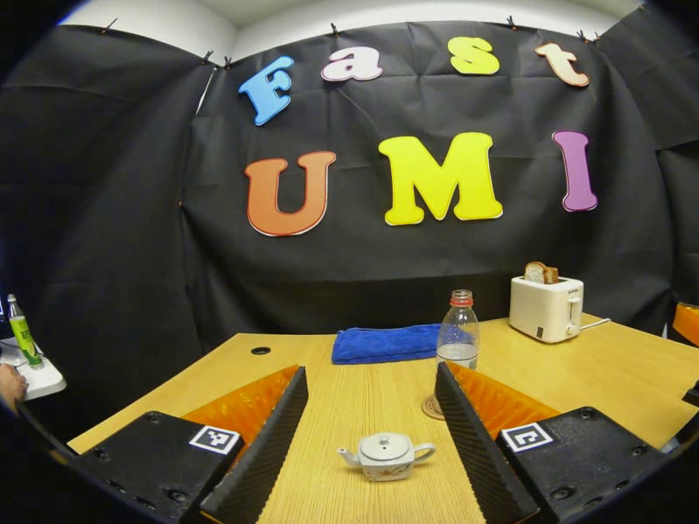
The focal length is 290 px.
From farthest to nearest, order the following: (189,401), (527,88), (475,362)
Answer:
(527,88)
(189,401)
(475,362)

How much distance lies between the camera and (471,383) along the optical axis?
0.117 meters

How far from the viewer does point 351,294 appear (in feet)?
2.567

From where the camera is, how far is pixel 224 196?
86.2 centimetres

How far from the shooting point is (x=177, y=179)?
84.7 centimetres

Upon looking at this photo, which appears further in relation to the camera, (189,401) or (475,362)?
(189,401)

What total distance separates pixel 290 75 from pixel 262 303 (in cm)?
100.4

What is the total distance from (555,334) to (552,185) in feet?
1.616

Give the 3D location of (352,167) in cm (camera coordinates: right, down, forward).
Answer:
(0.7, -32.2, 79.8)

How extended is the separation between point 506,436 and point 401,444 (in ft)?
0.674

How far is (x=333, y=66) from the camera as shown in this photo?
2.708ft

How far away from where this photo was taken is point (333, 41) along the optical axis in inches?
34.12

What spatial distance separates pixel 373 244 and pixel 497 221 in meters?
0.360

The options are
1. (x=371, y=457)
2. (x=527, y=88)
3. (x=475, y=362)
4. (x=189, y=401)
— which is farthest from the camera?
(x=527, y=88)

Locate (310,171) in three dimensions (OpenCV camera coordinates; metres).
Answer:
(-0.128, -0.319, 0.830)

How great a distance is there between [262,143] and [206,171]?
23.3cm

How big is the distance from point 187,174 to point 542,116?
125.3 cm

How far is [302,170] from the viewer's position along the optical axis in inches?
33.01

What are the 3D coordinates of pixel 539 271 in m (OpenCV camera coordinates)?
(0.465, 0.032, 0.574)

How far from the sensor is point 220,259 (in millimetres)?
856

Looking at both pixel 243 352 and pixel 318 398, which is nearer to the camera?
pixel 318 398

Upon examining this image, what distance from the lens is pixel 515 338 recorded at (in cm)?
58.2

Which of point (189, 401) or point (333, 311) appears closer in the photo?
point (189, 401)
